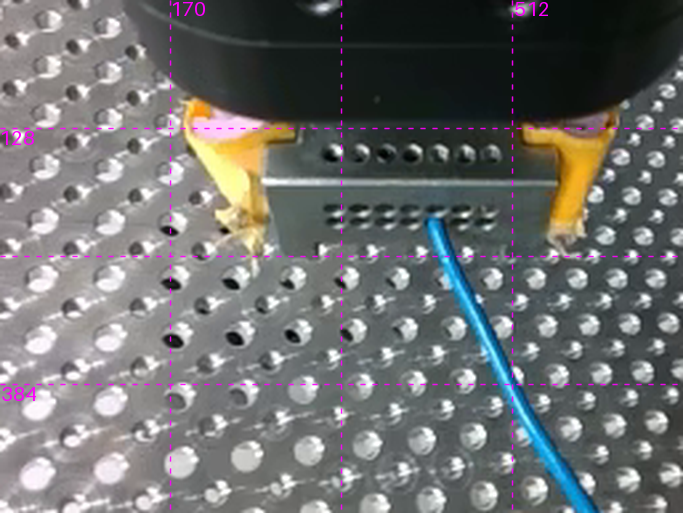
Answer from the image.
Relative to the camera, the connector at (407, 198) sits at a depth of 12 cm.
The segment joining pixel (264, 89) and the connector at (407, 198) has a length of 4 cm.
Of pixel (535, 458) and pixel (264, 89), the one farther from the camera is pixel (535, 458).
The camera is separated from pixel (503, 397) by 29 cm.
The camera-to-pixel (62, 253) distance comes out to 27 cm.
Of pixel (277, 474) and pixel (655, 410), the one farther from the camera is pixel (655, 410).
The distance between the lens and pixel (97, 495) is 24 cm.
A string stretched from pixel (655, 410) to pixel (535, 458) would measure 6 cm.
